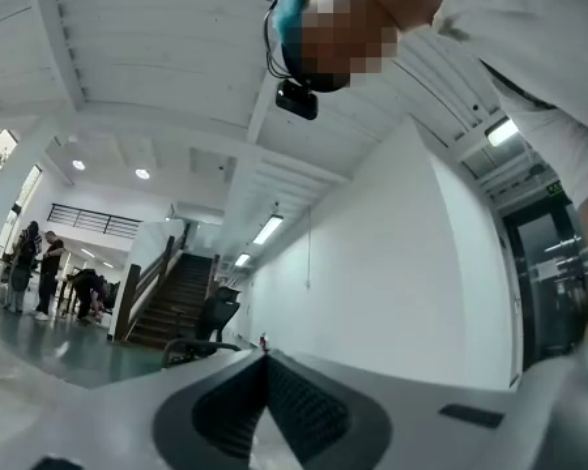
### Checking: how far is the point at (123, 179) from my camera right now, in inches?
213.1 inches

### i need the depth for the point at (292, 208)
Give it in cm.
327.2 centimetres

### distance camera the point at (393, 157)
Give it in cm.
173.8 centimetres

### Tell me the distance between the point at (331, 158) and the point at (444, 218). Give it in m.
1.418 metres

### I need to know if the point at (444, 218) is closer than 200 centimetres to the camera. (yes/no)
yes

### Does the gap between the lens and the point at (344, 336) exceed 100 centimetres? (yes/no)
yes

